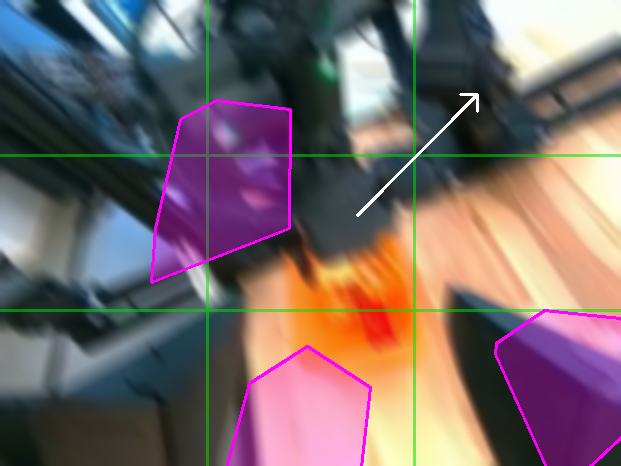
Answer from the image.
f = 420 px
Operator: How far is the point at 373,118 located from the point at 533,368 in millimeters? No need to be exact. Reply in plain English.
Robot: About 590 mm apart.
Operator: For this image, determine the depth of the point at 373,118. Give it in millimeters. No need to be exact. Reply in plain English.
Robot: Approximately 624 mm.
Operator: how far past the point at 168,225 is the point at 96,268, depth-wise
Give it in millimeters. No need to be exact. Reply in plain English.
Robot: Roughly 1712 mm farther from the camera.
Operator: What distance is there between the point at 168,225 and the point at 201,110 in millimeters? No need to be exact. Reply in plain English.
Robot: About 297 mm.
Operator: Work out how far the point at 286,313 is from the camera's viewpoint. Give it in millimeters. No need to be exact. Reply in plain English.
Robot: The camera is 519 mm from the point at 286,313.
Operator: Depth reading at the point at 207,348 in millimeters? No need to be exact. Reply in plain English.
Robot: Around 76 mm.
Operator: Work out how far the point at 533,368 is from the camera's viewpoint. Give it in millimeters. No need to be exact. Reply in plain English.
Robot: Close to 70 mm.
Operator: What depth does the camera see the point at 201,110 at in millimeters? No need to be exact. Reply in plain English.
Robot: About 202 mm from the camera.
